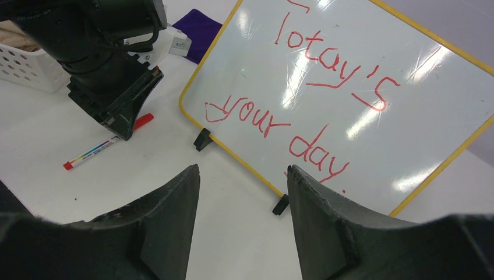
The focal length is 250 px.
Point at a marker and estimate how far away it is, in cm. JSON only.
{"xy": [148, 116], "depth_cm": 40.9}
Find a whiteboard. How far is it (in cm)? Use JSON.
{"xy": [328, 90], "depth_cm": 33.5}
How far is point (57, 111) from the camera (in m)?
0.378
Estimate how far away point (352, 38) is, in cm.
32.0
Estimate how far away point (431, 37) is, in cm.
29.3
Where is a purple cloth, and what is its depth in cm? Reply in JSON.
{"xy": [200, 27], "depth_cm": 57.4}
